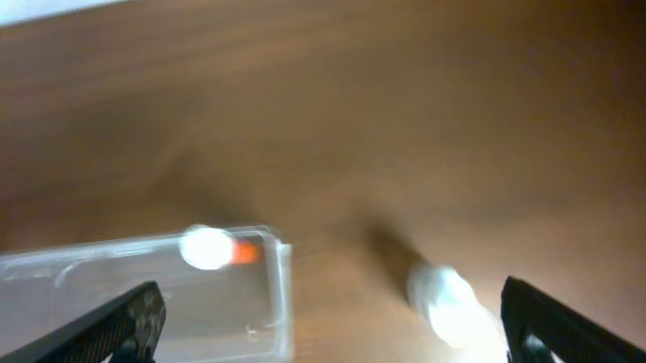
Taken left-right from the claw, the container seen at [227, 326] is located 11 cm to the left.
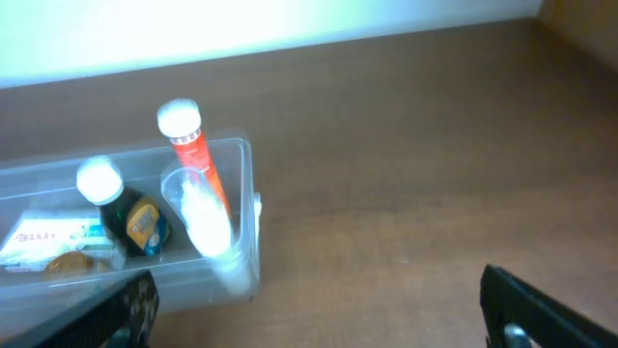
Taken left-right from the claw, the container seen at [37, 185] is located 29 cm to the left.
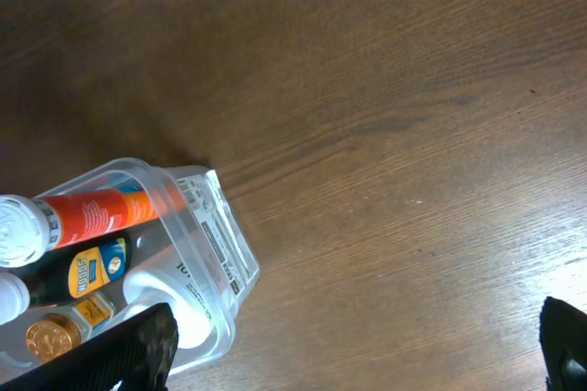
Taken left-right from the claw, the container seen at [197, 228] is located 9 cm to the left.
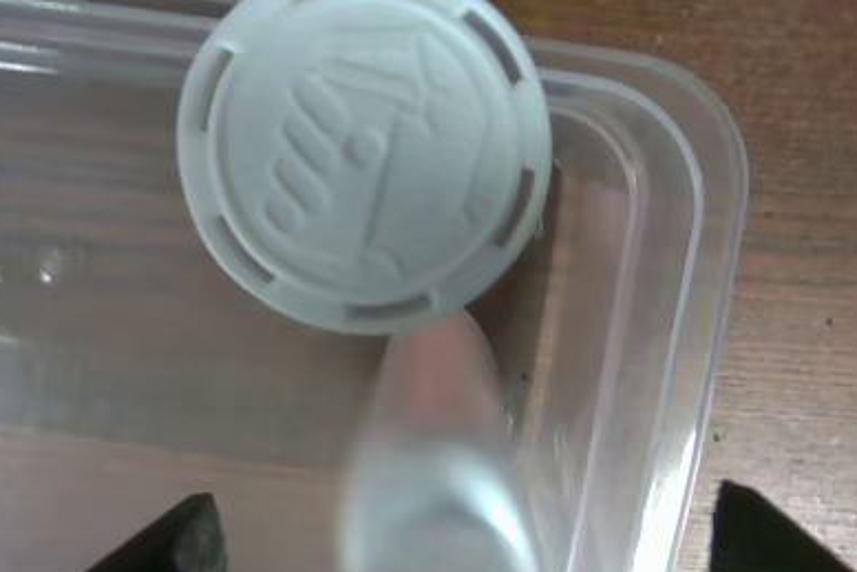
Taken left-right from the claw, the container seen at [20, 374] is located 13 cm to the left.
